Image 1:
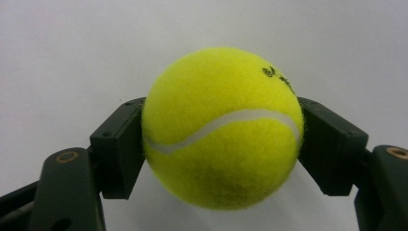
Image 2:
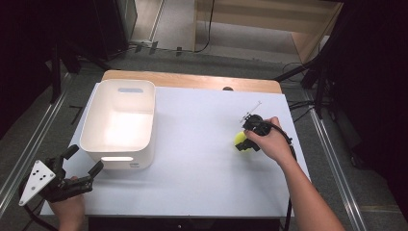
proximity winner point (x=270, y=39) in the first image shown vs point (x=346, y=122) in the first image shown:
Point (x=346, y=122) in the first image shown
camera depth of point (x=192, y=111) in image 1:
7 centimeters
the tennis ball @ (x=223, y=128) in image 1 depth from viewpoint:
6 centimeters
